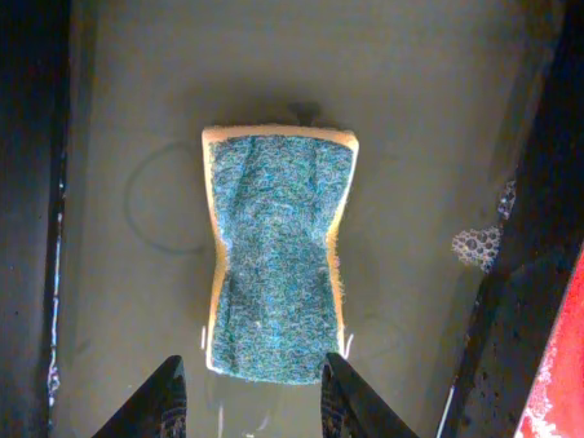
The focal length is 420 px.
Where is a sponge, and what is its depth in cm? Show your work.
Pixel: (277, 167)
Edge pixels: (280, 125), (280, 383)
Size in the image = 383 - 125 = 258 px
Actual size: about 9.2 cm
Depth = focal length * actual size / size in the image = 420 * 9.2 / 258 = 15.0 cm
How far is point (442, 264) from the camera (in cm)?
16.8
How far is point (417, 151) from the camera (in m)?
0.160
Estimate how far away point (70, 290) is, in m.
0.181
